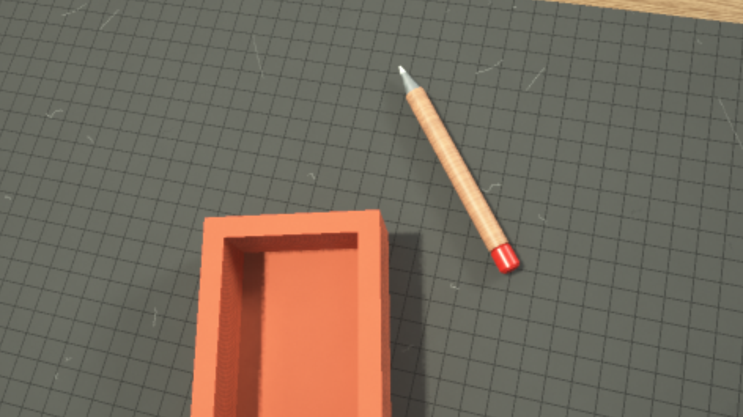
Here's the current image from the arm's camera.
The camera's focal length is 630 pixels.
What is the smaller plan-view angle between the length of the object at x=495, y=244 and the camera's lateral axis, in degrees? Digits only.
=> 65
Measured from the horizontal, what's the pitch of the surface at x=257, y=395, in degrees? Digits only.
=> 0
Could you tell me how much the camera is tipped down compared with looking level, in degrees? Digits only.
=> 71
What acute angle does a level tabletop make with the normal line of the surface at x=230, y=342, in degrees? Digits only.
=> 0
